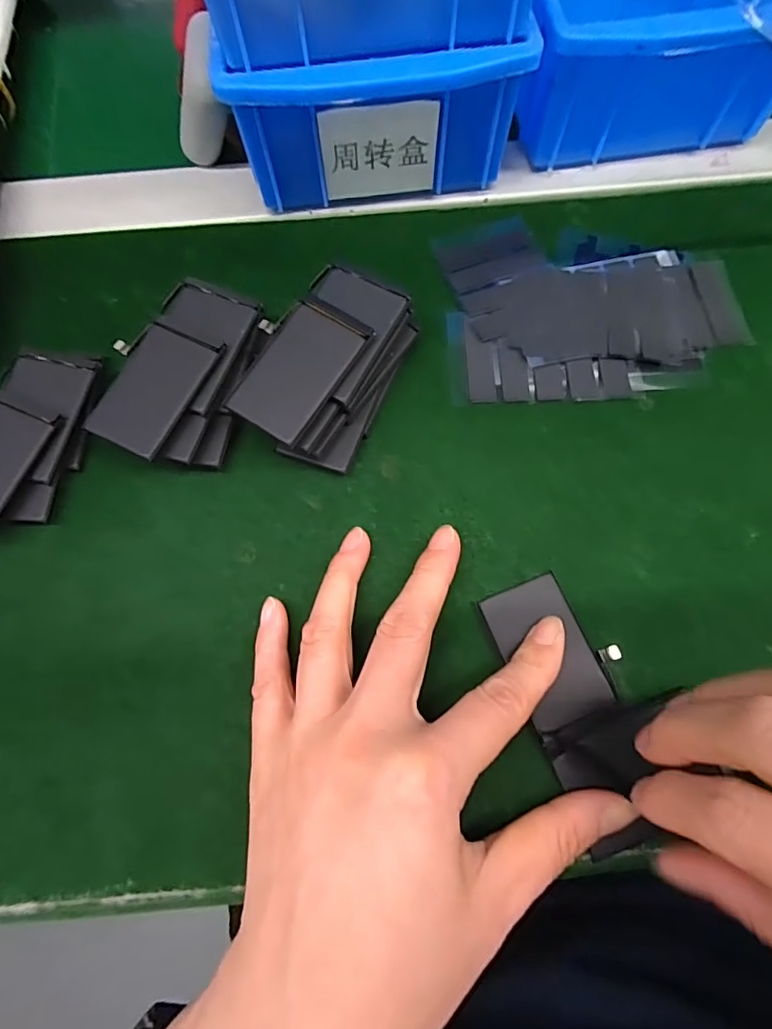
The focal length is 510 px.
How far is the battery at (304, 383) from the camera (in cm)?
20.0
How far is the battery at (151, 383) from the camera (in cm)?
21.0
